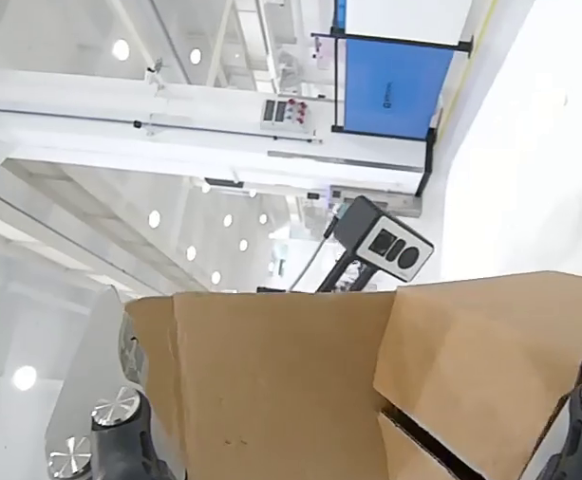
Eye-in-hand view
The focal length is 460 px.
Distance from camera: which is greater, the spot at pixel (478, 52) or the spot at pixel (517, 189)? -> the spot at pixel (478, 52)
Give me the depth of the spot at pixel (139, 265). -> 5.49 m
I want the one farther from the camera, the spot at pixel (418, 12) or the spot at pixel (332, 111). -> the spot at pixel (332, 111)
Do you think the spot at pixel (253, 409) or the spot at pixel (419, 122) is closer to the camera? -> the spot at pixel (253, 409)
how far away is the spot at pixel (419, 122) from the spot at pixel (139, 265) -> 3.43 m
